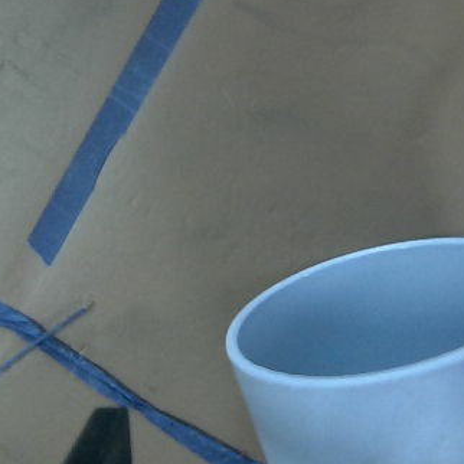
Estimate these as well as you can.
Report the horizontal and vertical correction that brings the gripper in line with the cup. Needs 2.5 centimetres right and 0.7 centimetres up to point at the cup.
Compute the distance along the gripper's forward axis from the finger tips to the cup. 3.8 centimetres.
